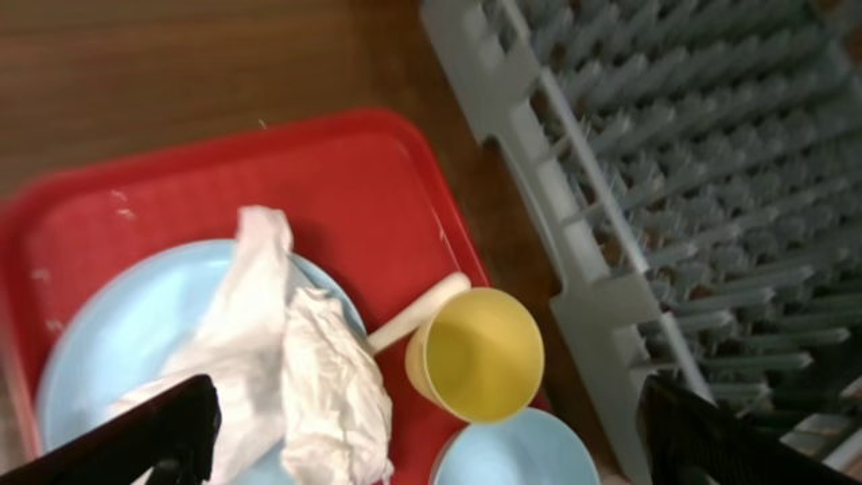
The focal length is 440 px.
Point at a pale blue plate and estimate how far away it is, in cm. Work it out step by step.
Location: (525, 450)
Edges: (449, 446), (583, 446)
Span in the image = 583 - 449 = 134 px
Actual span: about 9.1 cm
Distance = focal length * actual span / span in the image = 440 * 9.1 / 134 = 29.9 cm
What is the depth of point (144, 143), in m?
0.32
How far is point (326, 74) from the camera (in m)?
0.38
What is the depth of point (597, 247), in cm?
32.2
